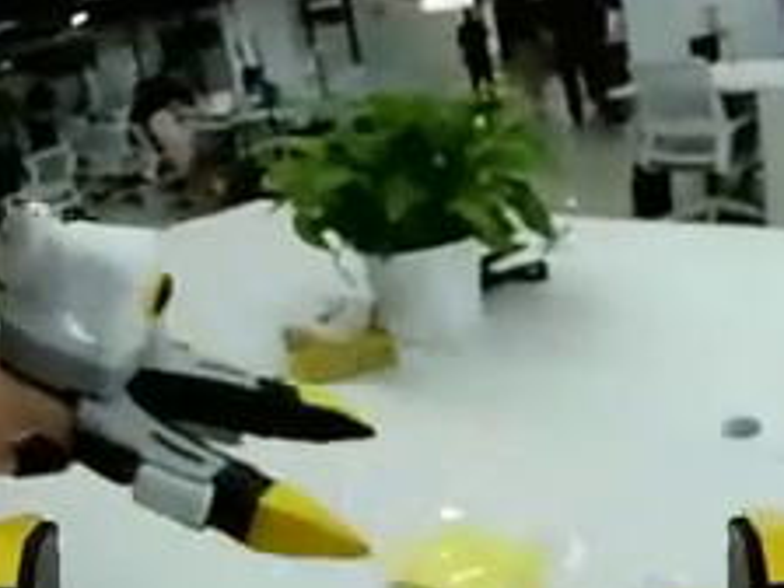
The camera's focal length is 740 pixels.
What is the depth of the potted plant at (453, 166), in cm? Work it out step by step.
Physical size ~ 24.4 cm
Edge pixels: (361, 253), (507, 117)
Size in the image = sqrt((507 - 361)**2 + (253 - 117)**2) = 200 px
Distance = focal length * physical size / size in the image = 740 * 24.4 / 200 = 90.3 cm
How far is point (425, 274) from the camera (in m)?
0.892
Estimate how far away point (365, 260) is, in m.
0.922
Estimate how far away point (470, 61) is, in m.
5.303
